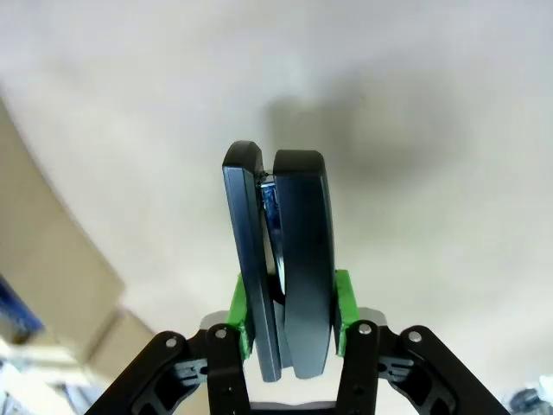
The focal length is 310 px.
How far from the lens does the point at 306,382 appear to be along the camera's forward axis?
11.56 inches

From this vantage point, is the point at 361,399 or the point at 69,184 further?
the point at 69,184

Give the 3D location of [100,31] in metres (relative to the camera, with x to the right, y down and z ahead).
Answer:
(-0.103, -0.107, 0.141)

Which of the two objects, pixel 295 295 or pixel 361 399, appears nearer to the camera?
pixel 361 399

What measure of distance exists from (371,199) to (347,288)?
0.066 meters

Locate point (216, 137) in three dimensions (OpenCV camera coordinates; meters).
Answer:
(-0.033, -0.043, 0.169)

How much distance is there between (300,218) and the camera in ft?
0.365

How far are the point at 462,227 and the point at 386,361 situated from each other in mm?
120

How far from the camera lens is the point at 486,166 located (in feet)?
0.492

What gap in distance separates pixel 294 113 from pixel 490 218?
0.137 m

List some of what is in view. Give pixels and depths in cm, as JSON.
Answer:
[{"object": "black hinged stapler", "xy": [298, 243], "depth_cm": 11.5}]

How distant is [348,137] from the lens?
6.19 inches

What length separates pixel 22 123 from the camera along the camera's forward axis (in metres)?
0.183

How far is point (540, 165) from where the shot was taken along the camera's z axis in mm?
141

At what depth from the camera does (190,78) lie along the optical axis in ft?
0.500

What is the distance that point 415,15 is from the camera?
117mm

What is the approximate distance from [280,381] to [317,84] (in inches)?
11.30
